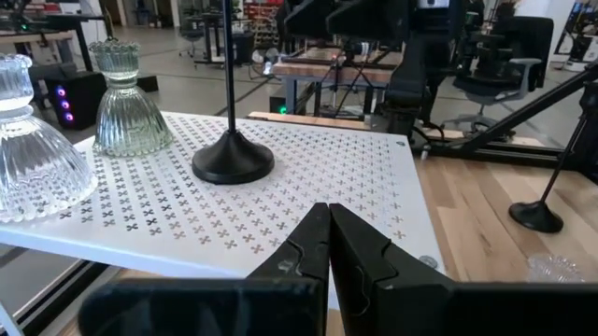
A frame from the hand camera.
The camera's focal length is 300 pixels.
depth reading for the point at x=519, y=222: 18 in.
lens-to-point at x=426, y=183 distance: 22 in.
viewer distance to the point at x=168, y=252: 6 in.
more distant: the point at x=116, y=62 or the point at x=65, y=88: The point at x=65, y=88.
